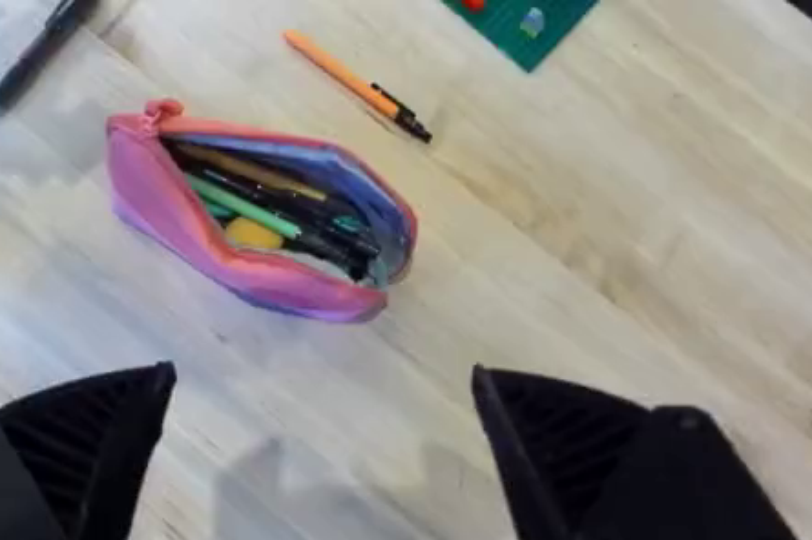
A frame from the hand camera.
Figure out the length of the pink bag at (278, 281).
8.6 inches
